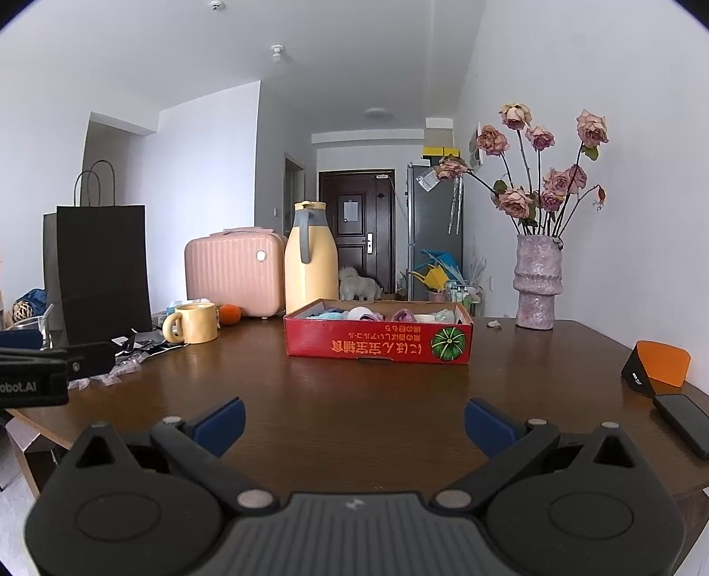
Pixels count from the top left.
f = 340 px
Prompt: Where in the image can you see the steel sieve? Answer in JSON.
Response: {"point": null}

Prompt: From the camera's point of view, which is nearer: the brown table at (355, 392) or the point at (542, 444)? Answer in JSON.
Response: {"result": "point at (542, 444)"}

